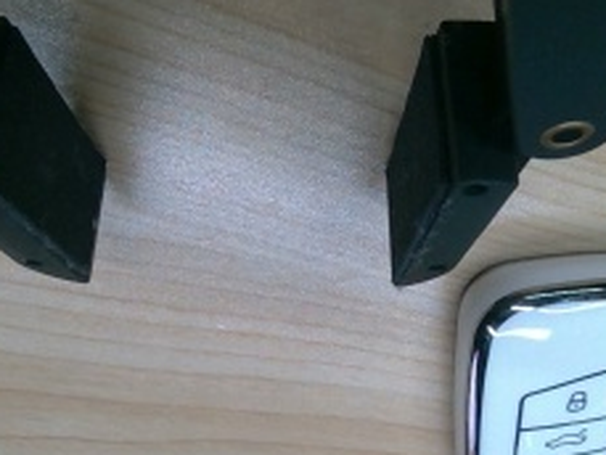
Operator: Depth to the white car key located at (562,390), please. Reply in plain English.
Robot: That's 11.2 cm.
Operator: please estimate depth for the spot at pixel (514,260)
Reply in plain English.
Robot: Looks like 11.8 cm.
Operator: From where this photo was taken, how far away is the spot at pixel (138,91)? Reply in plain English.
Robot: I'd estimate 10.2 cm.
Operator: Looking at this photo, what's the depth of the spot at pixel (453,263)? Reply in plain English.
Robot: It's about 8.6 cm away.
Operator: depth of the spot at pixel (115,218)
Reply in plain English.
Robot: The depth is 11.3 cm.
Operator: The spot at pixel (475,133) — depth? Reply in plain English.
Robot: It's roughly 6.6 cm from the lens.
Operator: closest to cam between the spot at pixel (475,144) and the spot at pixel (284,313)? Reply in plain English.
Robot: Should be the spot at pixel (475,144).
